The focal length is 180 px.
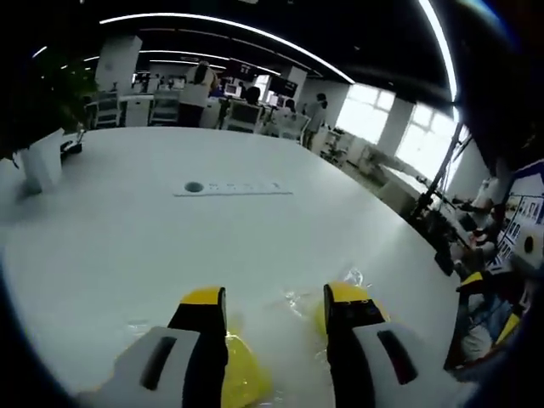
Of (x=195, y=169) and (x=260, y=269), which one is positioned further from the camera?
(x=195, y=169)

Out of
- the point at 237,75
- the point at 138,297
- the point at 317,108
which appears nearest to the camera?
the point at 138,297

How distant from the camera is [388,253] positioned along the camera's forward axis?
1.195 feet

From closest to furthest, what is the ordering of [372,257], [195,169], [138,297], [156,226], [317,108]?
[138,297] → [156,226] → [372,257] → [195,169] → [317,108]

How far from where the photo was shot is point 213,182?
1.319 feet

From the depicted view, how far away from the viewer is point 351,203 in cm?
54.2

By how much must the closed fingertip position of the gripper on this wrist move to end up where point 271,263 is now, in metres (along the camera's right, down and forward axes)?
(-0.003, 0.038, 0.134)

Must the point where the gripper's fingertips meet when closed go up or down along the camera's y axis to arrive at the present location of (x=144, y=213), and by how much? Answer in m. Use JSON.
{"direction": "up", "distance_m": 0.035}

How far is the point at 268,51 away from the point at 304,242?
617.5cm

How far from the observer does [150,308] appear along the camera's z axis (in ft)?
0.455

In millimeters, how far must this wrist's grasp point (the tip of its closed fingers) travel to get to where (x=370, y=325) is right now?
82

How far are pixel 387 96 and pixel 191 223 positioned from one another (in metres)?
5.605

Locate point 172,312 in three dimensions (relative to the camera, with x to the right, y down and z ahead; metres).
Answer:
(-0.114, 0.119, 0.149)

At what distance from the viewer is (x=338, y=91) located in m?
4.815

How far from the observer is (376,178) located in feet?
13.543

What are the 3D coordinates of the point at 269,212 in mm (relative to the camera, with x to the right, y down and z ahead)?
(-11, 17, 369)

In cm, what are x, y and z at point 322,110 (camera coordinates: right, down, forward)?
(90.9, -181.4, 303.4)

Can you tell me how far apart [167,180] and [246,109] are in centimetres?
216.5

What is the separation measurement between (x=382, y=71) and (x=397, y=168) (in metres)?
2.522

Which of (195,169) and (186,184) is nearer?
(186,184)

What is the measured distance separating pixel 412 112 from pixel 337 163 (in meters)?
2.653

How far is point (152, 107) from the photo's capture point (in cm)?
199.9

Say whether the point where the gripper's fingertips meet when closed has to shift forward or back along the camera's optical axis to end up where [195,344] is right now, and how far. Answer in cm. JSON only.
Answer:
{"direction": "back", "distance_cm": 7.7}

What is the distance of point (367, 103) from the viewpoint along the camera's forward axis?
416.2cm

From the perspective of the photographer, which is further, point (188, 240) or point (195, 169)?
point (195, 169)

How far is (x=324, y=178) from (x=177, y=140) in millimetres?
580

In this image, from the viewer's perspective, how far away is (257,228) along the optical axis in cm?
31.7
